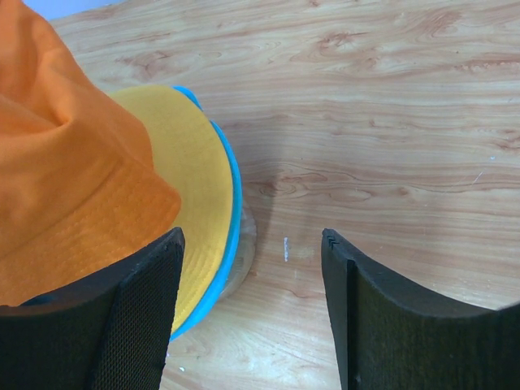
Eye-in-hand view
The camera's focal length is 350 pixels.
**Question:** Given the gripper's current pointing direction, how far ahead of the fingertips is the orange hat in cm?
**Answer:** 4.6

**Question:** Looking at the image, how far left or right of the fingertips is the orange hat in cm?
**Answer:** left 12.0

